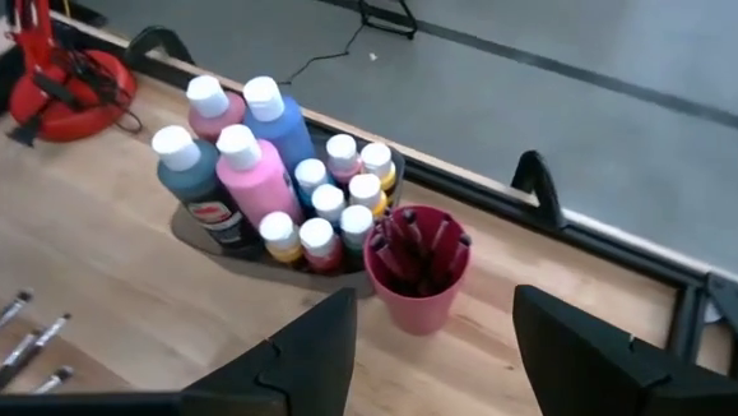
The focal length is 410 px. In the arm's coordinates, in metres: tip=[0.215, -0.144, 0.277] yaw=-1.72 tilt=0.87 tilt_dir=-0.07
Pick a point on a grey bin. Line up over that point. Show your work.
Grey bin: at (274, 172)
Going straight down, the gripper lands at: (447, 412)
Error right in the image ≈ -0.129 m
Error up in the image ≈ 0.163 m
Image right, in the arm's axes = (cos(yaw), sin(yaw)) = (cos(-1.72), sin(-1.72)) = (-0.149, -0.989)
Image up, in the arm's axes = (-sin(yaw), cos(yaw)) = (0.989, -0.149)
Move = error right × image right + error up × image up = -0.129 × (-0.149, -0.989) + 0.163 × (0.989, -0.149) = (0.180, 0.103) m
Target = tip + move = (0.215, -0.144) + (0.180, 0.103) = (0.395, -0.041) m
Distance to move = √(0.180² + 0.103²) = 0.207 m
Lined up before moving (within 0.02 m)? 0.207 ≥ 0.02, so no
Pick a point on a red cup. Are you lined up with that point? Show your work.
Red cup: at (418, 271)
Going straight down, the gripper lands at: (447, 412)
Error right in the image ≈ -0.019 m
Error up in the image ≈ 0.104 m
Image right, in the arm's axes = (cos(yaw), sin(yaw)) = (cos(-1.72), sin(-1.72)) = (-0.149, -0.989)
Image up, in the arm's axes = (-sin(yaw), cos(yaw)) = (0.989, -0.149)
Move = error right × image right + error up × image up = -0.019 × (-0.149, -0.989) + 0.104 × (0.989, -0.149) = (0.106, 0.003) m
Target = tip + move = (0.215, -0.144) + (0.106, 0.003) = (0.321, -0.141) m
Distance to move = √(0.106² + 0.003²) = 0.106 m
Lined up (within 0.02 m)? 0.106 ≥ 0.02, so no
